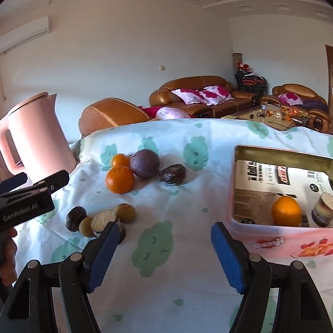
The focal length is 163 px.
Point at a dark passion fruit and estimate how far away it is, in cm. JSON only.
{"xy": [172, 174], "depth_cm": 23.4}
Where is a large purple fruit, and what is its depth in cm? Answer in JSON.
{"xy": [144, 163], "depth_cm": 24.5}
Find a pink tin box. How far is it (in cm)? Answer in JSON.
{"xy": [294, 243], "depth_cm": 10.3}
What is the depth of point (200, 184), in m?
0.234
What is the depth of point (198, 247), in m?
0.155
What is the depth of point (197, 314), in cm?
9.9
